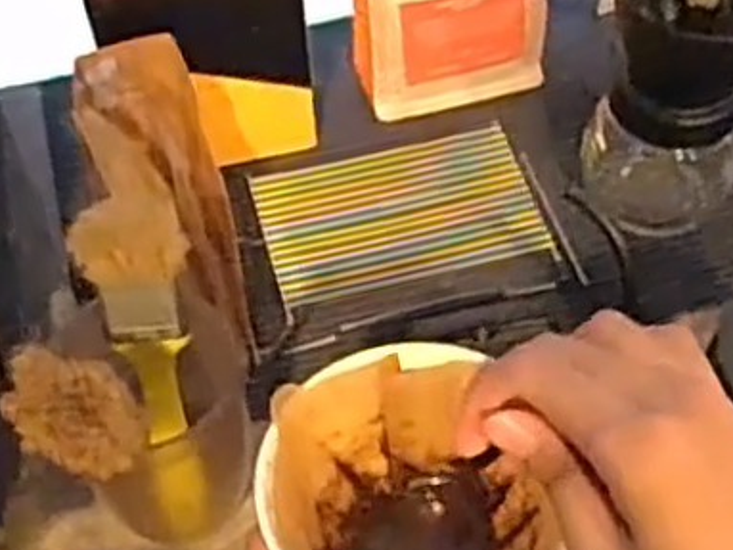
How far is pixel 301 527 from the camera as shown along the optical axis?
1.364 feet

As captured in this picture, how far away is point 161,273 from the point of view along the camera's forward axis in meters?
0.51

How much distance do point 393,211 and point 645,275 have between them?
0.15 meters

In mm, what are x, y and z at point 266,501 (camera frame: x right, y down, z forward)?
(-35, 80, 407)

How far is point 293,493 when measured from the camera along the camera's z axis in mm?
423

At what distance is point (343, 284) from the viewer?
672 millimetres

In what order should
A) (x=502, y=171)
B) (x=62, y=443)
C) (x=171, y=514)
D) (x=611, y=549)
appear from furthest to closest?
(x=502, y=171) > (x=171, y=514) > (x=62, y=443) > (x=611, y=549)

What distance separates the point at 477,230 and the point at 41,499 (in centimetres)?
27.8

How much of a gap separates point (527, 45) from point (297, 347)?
0.803 ft

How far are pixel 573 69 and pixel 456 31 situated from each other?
11.8 cm

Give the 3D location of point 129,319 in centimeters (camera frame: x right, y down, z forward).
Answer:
(-10.4, 2.0, 51.4)

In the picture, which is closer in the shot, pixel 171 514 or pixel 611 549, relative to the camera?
pixel 611 549

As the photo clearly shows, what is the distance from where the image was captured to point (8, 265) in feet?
2.46

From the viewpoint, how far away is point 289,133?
2.361ft

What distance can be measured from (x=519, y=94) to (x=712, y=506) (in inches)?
18.03

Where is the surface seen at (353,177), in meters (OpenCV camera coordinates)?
(-0.008, -0.057, 0.702)

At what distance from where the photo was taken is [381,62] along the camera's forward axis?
73.1 centimetres

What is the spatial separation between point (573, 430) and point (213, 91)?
410mm

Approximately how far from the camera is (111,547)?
23.26 inches

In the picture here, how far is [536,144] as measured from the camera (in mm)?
744

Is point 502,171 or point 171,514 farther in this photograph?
point 502,171

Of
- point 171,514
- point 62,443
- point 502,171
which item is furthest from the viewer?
point 502,171
